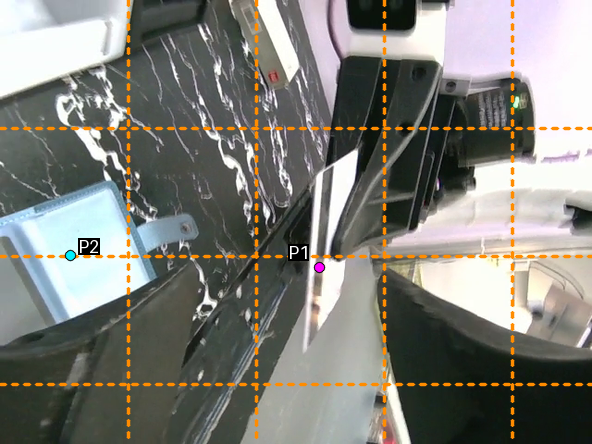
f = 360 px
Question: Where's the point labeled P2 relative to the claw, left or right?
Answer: Left, that's it.

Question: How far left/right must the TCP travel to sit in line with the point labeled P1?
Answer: That's 1.5 cm to the right.

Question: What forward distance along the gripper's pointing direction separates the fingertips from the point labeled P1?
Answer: Close to 0.7 cm.

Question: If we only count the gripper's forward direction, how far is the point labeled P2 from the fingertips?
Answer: 4.8 cm ahead.

